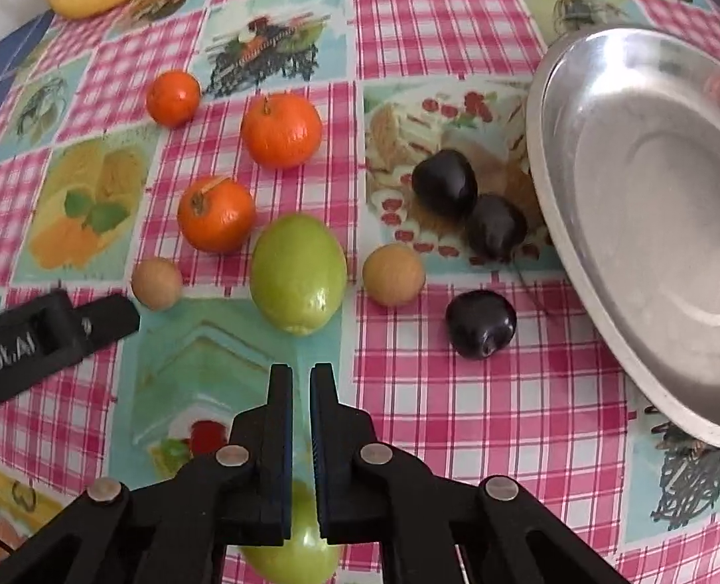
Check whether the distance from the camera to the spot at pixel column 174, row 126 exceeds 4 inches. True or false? True.
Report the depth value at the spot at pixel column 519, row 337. It's roughly 6.5 inches from the lens.
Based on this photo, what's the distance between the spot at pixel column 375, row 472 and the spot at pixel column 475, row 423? I get 3.7 inches.
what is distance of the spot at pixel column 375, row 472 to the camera The spot at pixel column 375, row 472 sits about 3.0 inches away.
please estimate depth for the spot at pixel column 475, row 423 The depth is 6.1 inches.
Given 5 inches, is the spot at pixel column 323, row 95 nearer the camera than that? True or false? False.
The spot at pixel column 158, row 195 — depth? The depth is 8.4 inches.
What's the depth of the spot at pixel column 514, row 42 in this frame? I'd estimate 8.4 inches.
